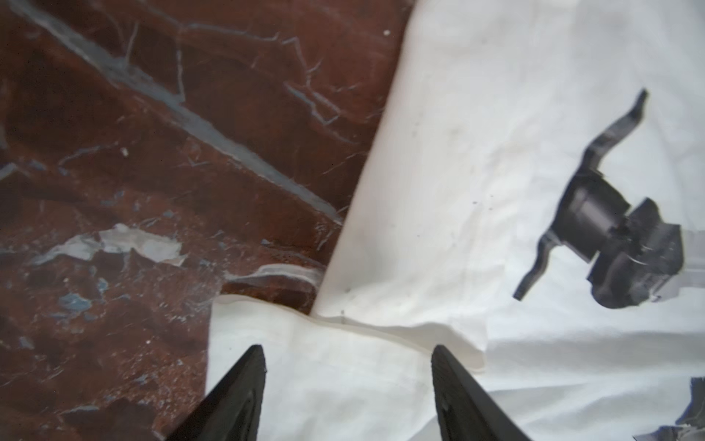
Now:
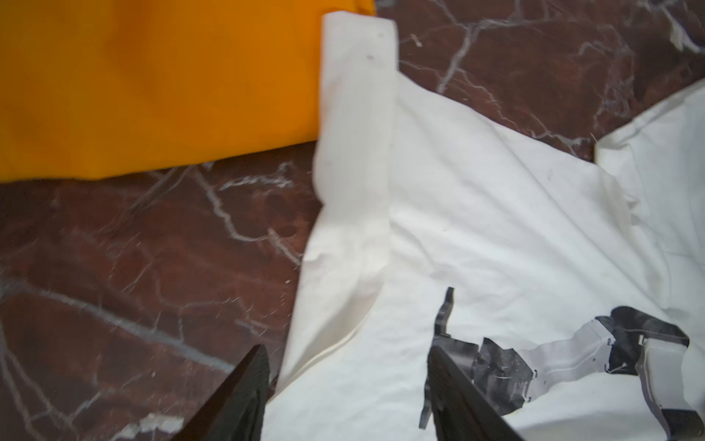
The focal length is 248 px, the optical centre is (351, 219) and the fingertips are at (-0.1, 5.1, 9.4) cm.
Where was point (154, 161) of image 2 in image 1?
out of view
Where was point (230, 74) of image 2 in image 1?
out of view
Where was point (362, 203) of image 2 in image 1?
out of view
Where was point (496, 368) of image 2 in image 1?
[635, 246]
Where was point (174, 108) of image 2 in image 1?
out of view
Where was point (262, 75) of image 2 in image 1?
out of view
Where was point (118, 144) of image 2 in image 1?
out of view
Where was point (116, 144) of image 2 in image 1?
out of view
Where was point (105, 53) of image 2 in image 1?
out of view
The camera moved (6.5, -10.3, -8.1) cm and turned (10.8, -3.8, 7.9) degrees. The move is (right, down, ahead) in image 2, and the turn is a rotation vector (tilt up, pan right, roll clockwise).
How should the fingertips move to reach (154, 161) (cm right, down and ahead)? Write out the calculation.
Same point in image 1: out of view, so can't triangulate
Estimated depth ≈ 16.5 cm
Right of the camera ≈ -13.1 cm
Down from the camera ≈ -3.6 cm
Offset = (right, down, depth) - fingertips = (-13.1, -3.6, 16.5) - (-0.1, 5.1, 9.4) = (-13.0, -8.7, 7.1) cm
Between the fingers? no
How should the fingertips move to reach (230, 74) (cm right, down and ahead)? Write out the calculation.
Same point in image 1: out of view, so can't triangulate
Estimated depth ≈ 16.0 cm
Right of the camera ≈ -7.8 cm
Down from the camera ≈ -8.8 cm
Offset = (right, down, depth) - fingertips = (-7.8, -8.8, 16.0) - (-0.1, 5.1, 9.4) = (-7.7, -13.9, 6.6) cm
Between the fingers? no
